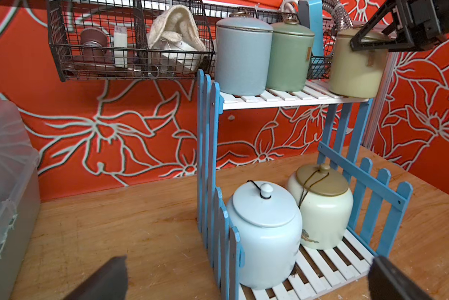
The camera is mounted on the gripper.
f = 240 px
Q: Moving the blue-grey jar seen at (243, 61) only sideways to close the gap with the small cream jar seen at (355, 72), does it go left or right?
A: Right.
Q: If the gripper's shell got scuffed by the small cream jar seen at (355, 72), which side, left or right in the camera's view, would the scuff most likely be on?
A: Right.
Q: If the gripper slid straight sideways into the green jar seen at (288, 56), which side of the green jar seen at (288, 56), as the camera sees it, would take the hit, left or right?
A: Left.
